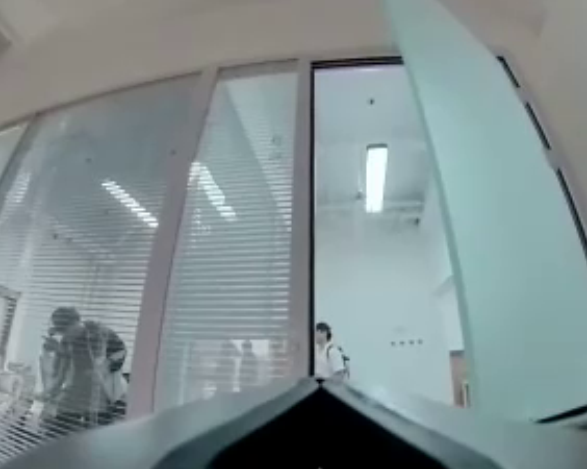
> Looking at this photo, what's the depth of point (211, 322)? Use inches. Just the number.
35.5
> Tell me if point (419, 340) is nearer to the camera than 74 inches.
No
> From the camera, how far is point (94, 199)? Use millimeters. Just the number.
1190
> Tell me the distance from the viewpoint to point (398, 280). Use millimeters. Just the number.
4694
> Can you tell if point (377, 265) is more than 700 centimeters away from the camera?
No
